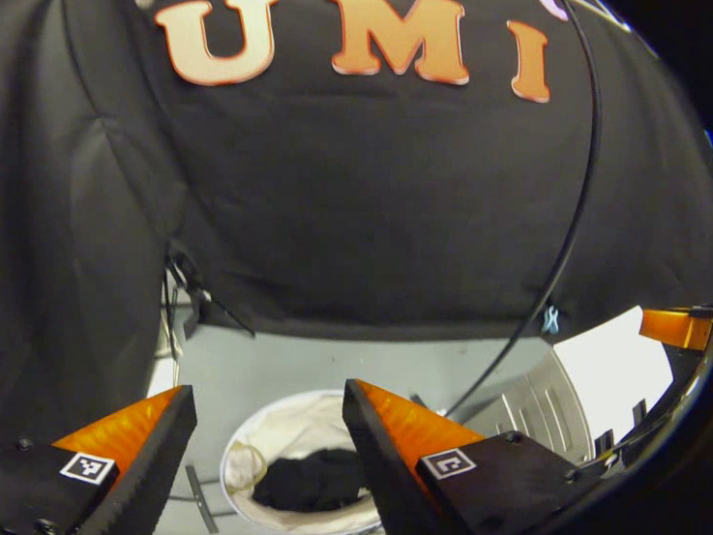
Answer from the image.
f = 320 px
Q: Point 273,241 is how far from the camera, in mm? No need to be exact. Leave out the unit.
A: 930
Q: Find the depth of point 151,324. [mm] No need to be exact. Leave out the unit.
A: 907
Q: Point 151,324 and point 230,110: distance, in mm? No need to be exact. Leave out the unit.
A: 862
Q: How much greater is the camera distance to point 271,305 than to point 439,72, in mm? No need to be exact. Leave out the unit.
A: 509
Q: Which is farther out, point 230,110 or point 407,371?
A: point 407,371
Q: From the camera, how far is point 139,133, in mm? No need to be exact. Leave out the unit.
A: 646
